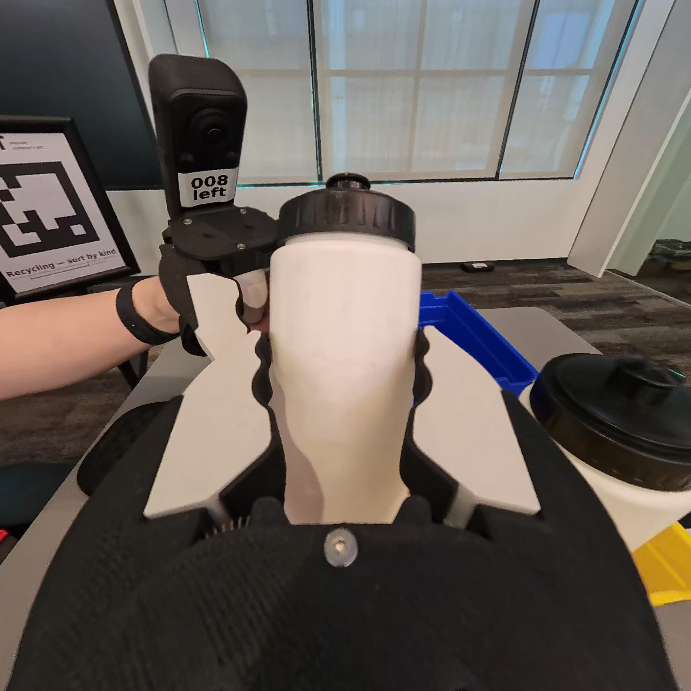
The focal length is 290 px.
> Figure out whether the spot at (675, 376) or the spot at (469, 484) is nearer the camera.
The spot at (469, 484).
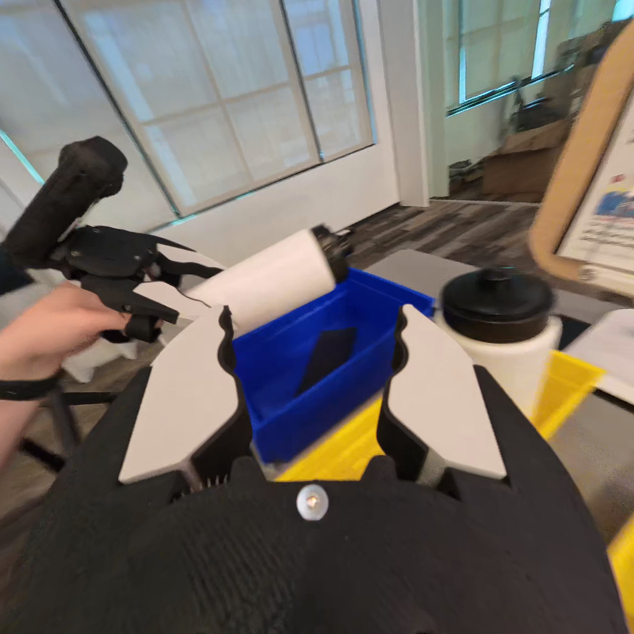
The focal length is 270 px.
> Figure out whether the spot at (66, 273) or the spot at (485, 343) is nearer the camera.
The spot at (485, 343).
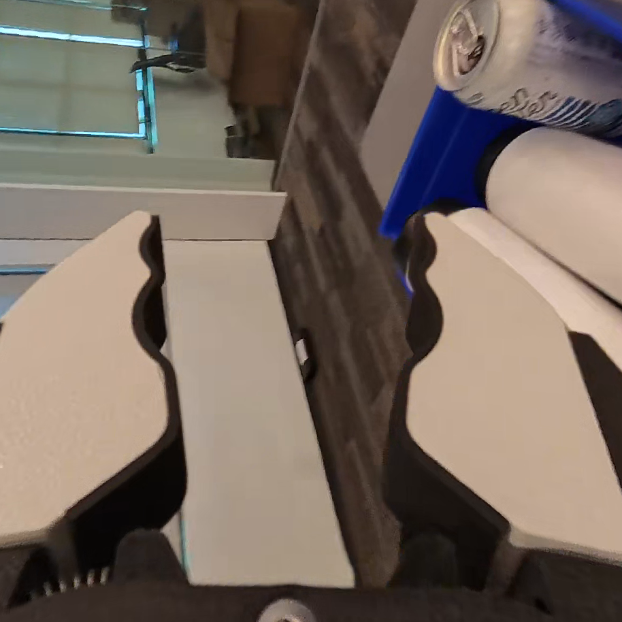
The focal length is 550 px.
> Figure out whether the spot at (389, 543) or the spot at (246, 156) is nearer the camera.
The spot at (389, 543).
